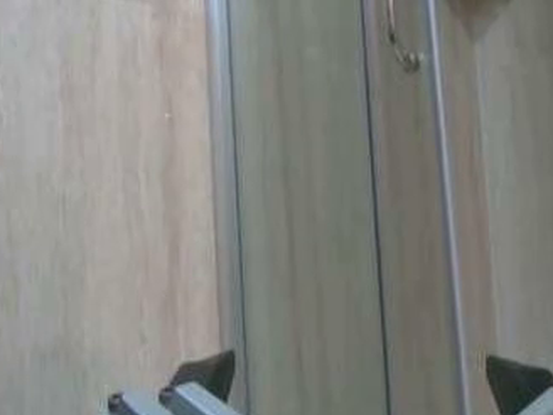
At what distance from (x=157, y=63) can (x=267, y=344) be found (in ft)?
1.38

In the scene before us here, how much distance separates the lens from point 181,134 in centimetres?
101.6

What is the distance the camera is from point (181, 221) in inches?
39.49

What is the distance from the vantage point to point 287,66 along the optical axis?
0.92 m

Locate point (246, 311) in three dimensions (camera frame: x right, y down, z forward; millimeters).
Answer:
(-52, 141, 1018)

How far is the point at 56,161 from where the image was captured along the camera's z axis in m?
0.90

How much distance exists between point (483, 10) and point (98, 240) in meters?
1.16

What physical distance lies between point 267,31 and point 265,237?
10.87 inches

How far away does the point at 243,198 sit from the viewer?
3.385 ft

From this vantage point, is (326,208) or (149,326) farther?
(149,326)

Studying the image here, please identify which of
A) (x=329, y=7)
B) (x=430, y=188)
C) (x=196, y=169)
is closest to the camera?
(x=430, y=188)

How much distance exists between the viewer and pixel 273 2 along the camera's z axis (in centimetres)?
97.1

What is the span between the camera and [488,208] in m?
1.51

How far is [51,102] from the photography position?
2.951ft

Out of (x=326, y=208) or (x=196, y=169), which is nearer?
(x=326, y=208)

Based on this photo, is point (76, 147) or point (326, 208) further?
point (76, 147)

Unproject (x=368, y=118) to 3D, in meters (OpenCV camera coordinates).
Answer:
(0.126, -0.091, 0.742)

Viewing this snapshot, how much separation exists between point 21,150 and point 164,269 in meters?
0.26

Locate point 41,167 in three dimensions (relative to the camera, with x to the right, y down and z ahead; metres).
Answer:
(-0.359, -0.047, 0.885)

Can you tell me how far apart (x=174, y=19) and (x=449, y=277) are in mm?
625

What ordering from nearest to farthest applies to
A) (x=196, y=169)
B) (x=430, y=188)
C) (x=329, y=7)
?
(x=430, y=188), (x=329, y=7), (x=196, y=169)

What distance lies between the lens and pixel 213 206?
103.8cm

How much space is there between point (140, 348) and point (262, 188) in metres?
0.29
